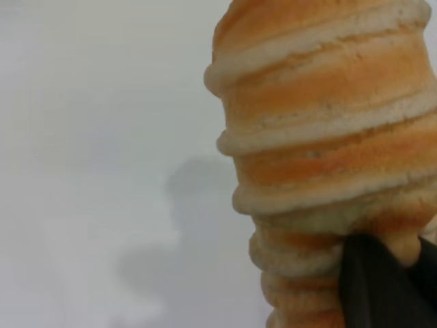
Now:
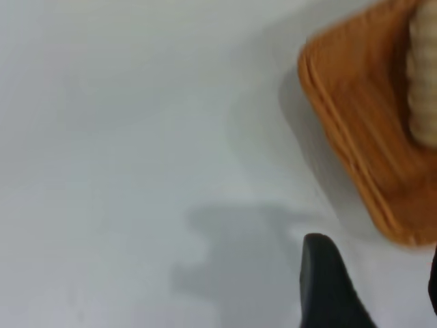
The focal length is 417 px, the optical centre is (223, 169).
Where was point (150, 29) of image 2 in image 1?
[208, 130]
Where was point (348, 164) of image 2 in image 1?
out of view
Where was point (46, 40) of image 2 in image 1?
[79, 98]
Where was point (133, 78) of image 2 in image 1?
[168, 179]
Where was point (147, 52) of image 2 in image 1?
[195, 155]
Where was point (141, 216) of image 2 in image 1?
out of view
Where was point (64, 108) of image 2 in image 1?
[68, 187]
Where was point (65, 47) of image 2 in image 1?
[99, 114]
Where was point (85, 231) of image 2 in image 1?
out of view
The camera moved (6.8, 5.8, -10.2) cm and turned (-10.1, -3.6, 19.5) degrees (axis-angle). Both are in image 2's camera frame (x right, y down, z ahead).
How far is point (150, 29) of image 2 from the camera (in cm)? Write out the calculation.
Same point in image 1: (208, 130)
Lens distortion: small
Without the rotation = (208, 130) rotated by (10.1, 3.6, -19.5) degrees = (209, 58)
Parallax in x = 209 - 150 = 59 px
Pixels from centre = 209 - 223 = -14 px
Depth = (focal length × move right - pixels from centre × move ahead) / parallax = (417 × 6.8 - (-14) × (-10.2)) / 59 = (2835.6 - 142.8) / 59 = 2692.8 / 59 = 45.6 cm
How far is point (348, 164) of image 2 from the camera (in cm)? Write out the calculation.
Same point in image 1: out of view, so can't triangulate
Depth ≈ 33.6 cm
